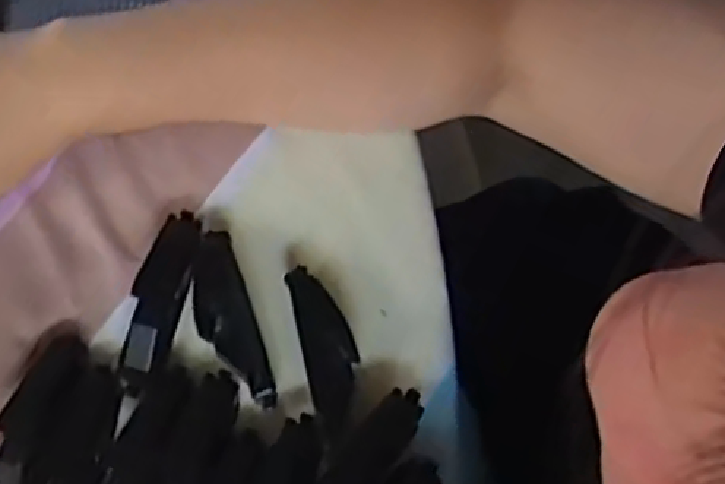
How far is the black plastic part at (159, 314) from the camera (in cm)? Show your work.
Endpoints: (185, 212), (132, 394)
Actual size ≈ 8.2 cm
Apparent size = √((185 - 132)² + (394 - 212)²) = 190 px
Focal length ≈ 860 px
Depth = focal length × actual size / apparent size = 860 × 8.2 / 190 = 37.1 cm
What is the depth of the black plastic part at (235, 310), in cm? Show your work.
Endpoints: (209, 230), (264, 409)
Actual size ≈ 8.1 cm
Apparent size = √((264 - 209)² + (409 - 230)²) = 187 px
Depth = focal length × actual size / apparent size = 860 × 8.1 / 187 = 37.3 cm
